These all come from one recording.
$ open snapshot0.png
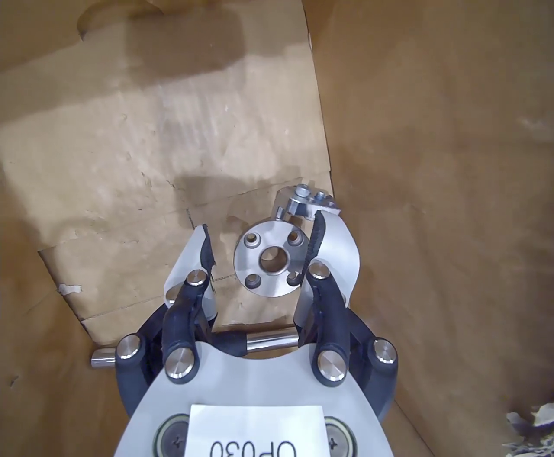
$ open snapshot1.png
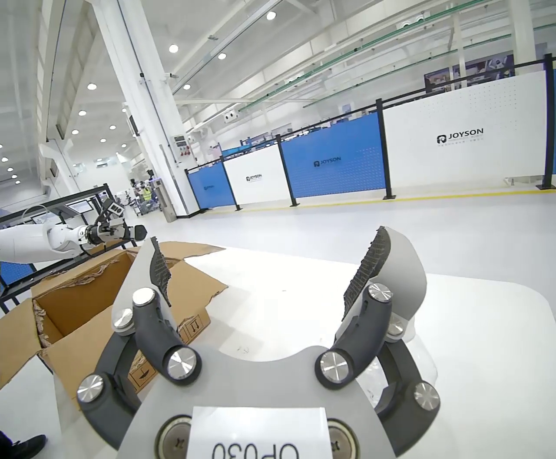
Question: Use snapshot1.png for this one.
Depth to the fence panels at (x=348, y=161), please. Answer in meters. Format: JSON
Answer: {"estimate_m": 2.652}

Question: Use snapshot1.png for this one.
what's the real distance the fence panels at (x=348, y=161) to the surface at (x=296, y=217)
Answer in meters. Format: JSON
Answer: {"estimate_m": 1.007}

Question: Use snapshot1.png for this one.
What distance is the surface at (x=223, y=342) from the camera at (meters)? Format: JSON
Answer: {"estimate_m": 0.407}

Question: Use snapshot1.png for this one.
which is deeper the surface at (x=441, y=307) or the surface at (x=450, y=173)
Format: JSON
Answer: {"estimate": "surface at (x=450, y=173)"}

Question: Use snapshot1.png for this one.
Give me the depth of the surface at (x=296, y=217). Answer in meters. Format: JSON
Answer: {"estimate_m": 2.857}

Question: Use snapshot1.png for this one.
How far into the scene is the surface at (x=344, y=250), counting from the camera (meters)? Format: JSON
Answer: {"estimate_m": 1.750}

